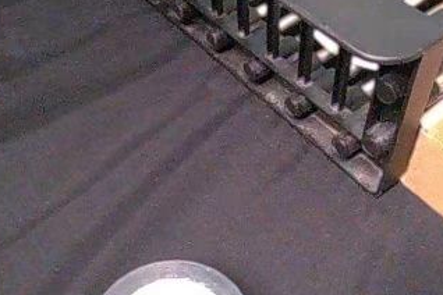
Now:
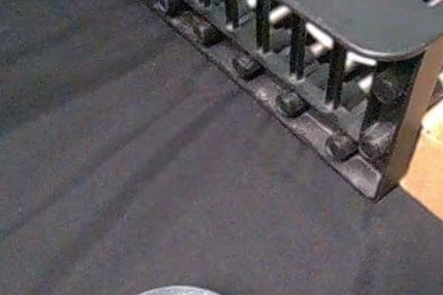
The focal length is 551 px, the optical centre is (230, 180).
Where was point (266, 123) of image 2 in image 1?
[275, 123]
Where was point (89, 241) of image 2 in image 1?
[110, 232]
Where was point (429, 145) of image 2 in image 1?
[428, 143]
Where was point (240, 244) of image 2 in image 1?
[251, 235]
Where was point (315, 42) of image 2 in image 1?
[321, 48]
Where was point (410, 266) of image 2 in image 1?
[409, 256]
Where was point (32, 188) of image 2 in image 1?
[56, 183]
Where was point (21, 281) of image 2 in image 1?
[47, 269]
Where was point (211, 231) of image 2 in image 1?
[223, 223]
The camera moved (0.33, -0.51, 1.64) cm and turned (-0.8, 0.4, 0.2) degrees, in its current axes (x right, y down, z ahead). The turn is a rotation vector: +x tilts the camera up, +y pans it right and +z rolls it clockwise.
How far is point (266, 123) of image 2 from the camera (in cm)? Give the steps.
Match in image 1: (275, 123)
Lens distortion: small
With the camera's turn undone = (275, 123) rotated by (0.8, -0.4, -0.2) degrees = (271, 115)
Parallax in y = 115 - 123 = -8 px, too small to triangulate
Estimated depth: about 25.1 cm
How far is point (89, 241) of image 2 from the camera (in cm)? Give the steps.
Match in image 1: (110, 232)
Lens distortion: small
With the camera's turn undone = (110, 232) rotated by (0.8, -0.4, -0.2) degrees = (106, 225)
Parallax in x = 106 - 89 = 17 px
Pixels from centre = 106 - 230 = -124 px
Depth = (focal length * move right - pixels from centre * move ahead) / parallax = (551 * 0.33 - (-124) * 1.64) / 17 = (181.83 - (-203.36)) / 17 = 385.19 / 17 = 22.7 cm
